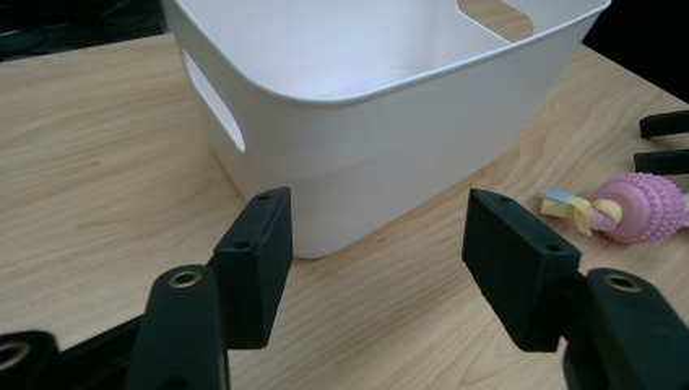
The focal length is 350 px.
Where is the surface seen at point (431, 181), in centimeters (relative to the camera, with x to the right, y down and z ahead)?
(6.3, -1.0, 25.8)

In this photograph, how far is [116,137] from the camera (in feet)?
1.008

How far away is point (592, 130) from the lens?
38.5 cm

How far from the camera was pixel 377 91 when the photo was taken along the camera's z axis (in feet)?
0.462

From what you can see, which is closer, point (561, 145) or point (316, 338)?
point (316, 338)

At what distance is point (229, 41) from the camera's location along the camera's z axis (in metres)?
0.274

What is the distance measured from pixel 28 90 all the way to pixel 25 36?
1649mm

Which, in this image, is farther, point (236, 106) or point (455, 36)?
point (455, 36)

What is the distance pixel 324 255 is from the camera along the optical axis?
0.815 ft

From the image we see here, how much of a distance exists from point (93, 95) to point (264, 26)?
7.41 inches

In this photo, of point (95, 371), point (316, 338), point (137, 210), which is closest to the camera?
point (95, 371)

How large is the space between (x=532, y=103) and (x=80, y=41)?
186.3 centimetres

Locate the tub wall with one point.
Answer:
[366,153]

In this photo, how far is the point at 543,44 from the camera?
0.647 feet

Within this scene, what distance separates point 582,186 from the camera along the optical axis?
13.04 inches

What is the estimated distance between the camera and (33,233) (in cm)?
24.6

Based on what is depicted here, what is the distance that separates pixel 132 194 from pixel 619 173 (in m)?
0.446

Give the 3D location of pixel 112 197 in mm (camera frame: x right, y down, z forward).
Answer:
(-178, 2, 269)
